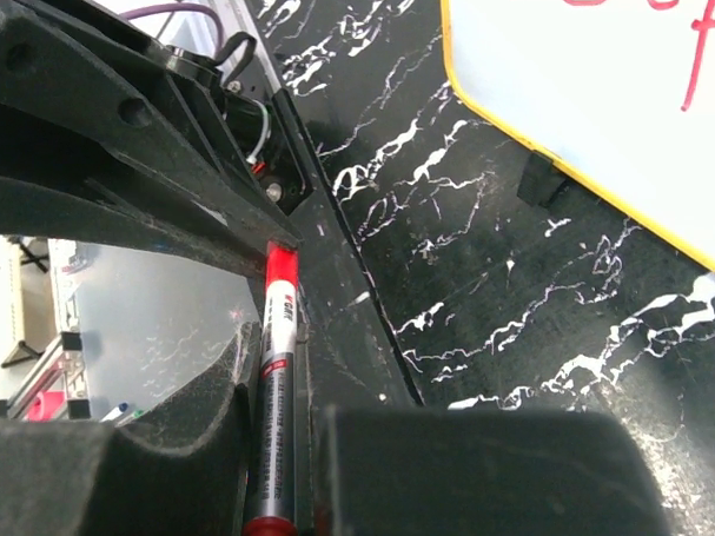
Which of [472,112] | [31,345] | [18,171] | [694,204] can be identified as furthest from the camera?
[31,345]

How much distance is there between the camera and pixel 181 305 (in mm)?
563

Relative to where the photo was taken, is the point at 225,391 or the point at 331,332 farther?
the point at 331,332

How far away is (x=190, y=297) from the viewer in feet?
1.814

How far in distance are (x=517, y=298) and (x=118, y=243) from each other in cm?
23.9

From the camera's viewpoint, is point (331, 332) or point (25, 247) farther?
point (25, 247)

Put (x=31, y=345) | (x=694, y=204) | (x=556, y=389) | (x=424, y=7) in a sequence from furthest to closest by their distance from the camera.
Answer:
(x=31, y=345), (x=424, y=7), (x=556, y=389), (x=694, y=204)

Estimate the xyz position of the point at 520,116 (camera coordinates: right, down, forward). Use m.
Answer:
(0.091, -0.086, 0.298)

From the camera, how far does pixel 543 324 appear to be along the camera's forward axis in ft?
1.017

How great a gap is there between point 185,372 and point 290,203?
0.749ft

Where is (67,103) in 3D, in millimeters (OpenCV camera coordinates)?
(-76, -43, 126)

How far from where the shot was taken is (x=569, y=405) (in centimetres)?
29.4

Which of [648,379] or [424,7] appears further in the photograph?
[424,7]

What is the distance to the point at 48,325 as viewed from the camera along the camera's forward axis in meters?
2.094

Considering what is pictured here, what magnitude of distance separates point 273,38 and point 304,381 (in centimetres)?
50.0

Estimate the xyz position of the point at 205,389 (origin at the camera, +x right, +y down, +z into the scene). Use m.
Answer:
(-0.027, 0.022, 0.089)

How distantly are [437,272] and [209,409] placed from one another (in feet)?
0.956

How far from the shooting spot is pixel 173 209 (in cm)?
16.7

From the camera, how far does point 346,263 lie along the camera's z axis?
1.365 ft

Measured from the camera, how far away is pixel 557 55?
24.9 cm

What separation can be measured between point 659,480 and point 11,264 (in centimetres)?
251.8

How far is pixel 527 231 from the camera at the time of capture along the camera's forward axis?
1.063 feet

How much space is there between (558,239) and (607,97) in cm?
9.4
